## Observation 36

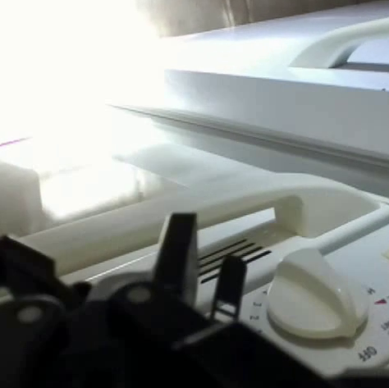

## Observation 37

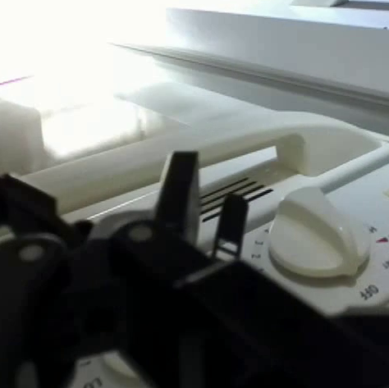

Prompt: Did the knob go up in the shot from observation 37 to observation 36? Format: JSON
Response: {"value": "no"}

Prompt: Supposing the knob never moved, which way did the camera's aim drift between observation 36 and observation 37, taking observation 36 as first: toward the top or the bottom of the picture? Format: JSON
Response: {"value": "the bottom"}

